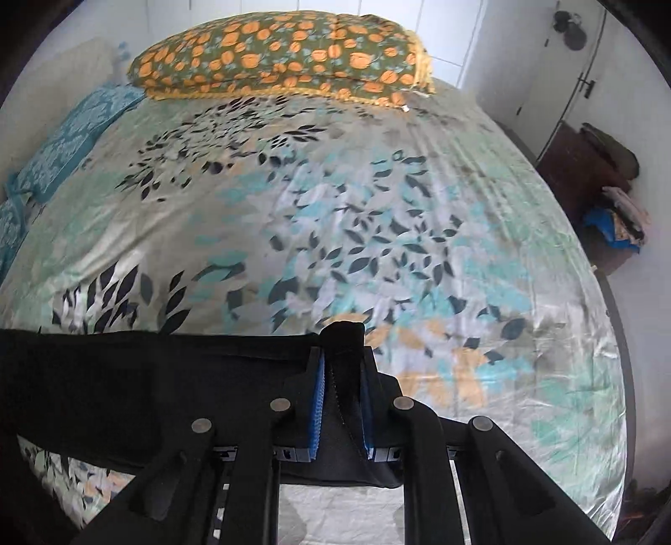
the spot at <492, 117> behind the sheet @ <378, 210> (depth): 150.1 cm.
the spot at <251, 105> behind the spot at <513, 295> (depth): 24.3 cm.
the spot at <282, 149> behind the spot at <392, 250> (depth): 10.0 cm.
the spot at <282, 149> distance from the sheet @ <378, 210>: 22.1 cm.
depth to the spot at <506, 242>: 32.8 cm.
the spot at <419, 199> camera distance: 35.4 cm.
